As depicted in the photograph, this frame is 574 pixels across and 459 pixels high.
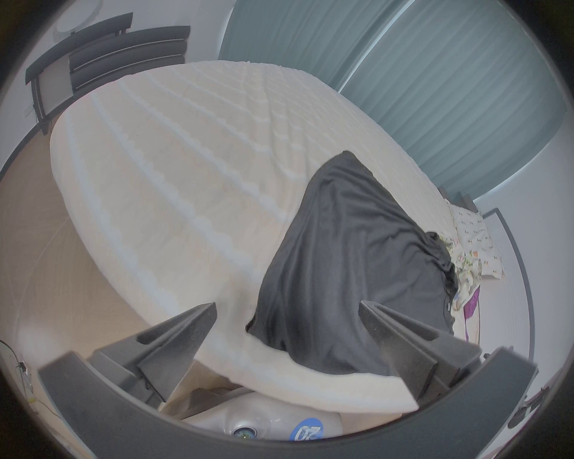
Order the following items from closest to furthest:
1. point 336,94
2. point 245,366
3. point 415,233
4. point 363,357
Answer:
point 245,366, point 363,357, point 415,233, point 336,94

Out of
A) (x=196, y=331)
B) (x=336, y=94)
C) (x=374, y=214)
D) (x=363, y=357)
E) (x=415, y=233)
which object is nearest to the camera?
(x=196, y=331)

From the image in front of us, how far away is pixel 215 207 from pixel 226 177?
48 millimetres

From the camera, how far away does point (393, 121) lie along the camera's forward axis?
1.054 m

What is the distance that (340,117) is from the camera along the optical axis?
524mm

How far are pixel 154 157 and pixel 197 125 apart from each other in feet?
0.316

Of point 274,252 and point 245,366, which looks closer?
point 245,366

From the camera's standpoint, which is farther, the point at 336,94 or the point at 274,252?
the point at 336,94

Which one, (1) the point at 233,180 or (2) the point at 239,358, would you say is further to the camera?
(1) the point at 233,180

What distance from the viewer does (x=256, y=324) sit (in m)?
0.129

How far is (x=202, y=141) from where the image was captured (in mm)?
197

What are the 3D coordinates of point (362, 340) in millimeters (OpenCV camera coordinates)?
(96, 139, 157)

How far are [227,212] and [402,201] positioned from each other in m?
0.501

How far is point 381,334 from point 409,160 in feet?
4.081

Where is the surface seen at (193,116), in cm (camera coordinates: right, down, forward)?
(-16.5, -20.1, 21.1)

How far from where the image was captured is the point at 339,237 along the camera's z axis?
8.37 inches

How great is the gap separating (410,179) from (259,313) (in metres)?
0.822

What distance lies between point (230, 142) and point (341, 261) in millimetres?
241

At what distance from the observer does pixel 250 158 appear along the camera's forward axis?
0.218 m

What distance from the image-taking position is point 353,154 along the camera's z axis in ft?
1.140

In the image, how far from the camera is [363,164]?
1.151ft

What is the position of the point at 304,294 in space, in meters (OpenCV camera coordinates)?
(0.019, 0.068, 0.155)

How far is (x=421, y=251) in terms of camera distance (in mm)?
326
